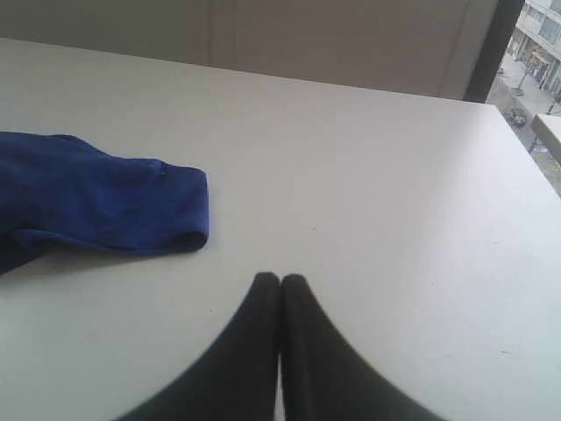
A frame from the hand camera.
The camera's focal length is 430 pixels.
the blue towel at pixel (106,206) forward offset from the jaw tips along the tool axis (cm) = 26
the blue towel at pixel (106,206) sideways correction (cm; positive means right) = -15
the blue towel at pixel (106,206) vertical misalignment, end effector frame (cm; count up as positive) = -8
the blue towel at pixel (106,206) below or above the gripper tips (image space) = above
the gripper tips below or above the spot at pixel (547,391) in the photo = above
